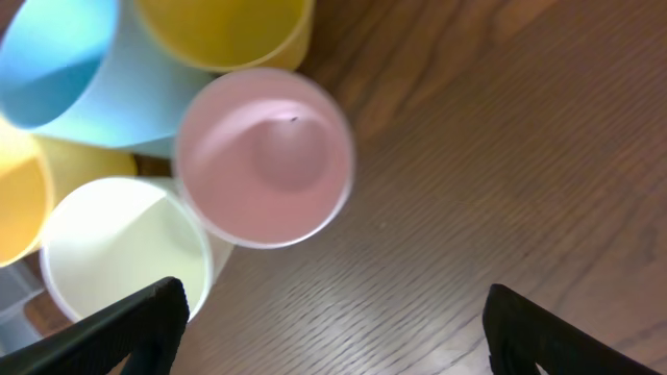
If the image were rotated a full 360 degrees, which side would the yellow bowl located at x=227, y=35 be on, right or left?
Left.
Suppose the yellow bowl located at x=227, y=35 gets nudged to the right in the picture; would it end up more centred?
Yes.
